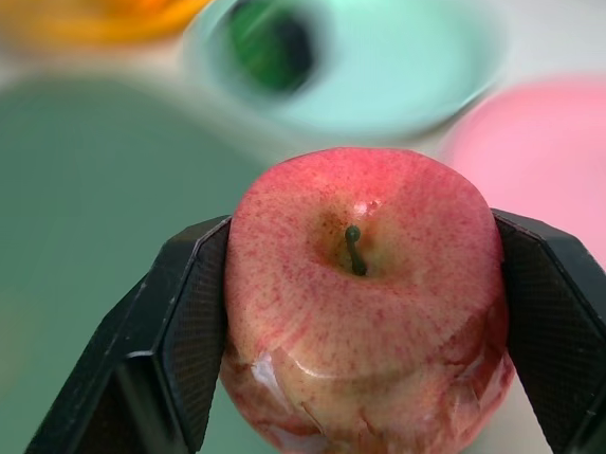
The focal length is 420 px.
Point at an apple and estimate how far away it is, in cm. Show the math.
Location: (366, 301)
Opposite edges: (225, 301), (505, 301)
Apparent span = 505 - 225 = 280 px
Real span ≈ 5.3 cm
Depth = focal length · real span / apparent span = 420 · 5.3 / 280 = 8.0 cm
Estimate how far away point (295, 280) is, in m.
0.076
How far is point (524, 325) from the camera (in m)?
0.075
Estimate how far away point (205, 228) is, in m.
0.084
